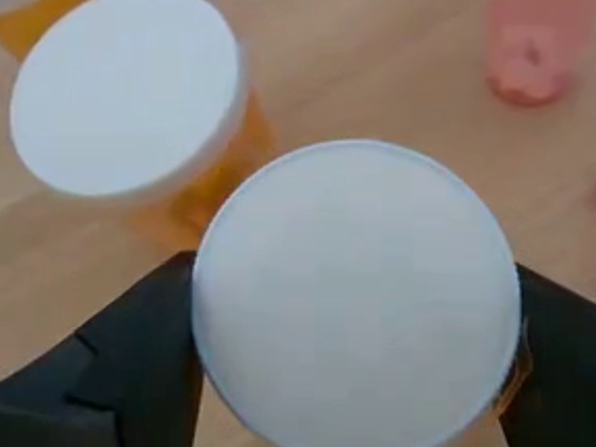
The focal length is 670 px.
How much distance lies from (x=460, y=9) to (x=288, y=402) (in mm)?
139

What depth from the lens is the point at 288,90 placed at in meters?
0.190

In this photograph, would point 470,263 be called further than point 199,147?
No

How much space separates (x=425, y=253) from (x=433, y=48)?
0.111 meters

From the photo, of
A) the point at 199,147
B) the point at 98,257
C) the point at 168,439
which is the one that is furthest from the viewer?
the point at 98,257

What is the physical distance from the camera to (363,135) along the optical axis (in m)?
0.181

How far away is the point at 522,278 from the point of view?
9.8cm

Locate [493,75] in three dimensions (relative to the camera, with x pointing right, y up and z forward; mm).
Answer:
(51, 39, 173)

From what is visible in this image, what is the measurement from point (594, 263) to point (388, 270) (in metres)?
0.089

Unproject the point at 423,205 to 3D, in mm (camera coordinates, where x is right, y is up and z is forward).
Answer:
(17, 3, 92)

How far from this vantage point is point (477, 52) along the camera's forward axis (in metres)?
0.182

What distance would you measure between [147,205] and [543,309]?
0.218 feet

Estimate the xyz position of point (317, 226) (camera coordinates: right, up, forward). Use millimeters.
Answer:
(3, 0, 93)

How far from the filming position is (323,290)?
3.57 inches

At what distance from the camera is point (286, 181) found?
96mm

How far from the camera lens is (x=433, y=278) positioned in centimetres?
9.0

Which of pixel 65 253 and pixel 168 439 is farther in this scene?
pixel 65 253

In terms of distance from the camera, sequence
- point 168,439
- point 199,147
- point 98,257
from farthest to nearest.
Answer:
point 98,257, point 199,147, point 168,439

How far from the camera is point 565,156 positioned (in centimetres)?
16.8

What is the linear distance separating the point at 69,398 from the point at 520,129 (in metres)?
0.141

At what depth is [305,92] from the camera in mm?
189

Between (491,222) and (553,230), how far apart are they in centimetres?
8.0

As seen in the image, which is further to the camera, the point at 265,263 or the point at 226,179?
the point at 226,179
